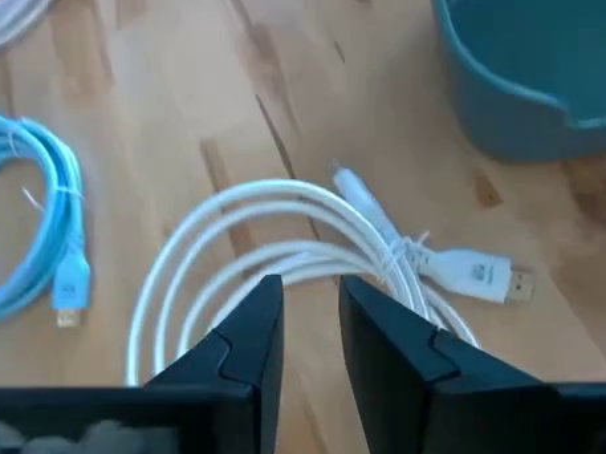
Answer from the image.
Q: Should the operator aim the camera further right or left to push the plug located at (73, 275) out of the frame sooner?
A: right
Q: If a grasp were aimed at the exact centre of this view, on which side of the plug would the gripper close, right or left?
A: right
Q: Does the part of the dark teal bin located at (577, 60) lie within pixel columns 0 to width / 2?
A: no
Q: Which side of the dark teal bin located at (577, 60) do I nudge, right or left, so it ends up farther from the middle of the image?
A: left
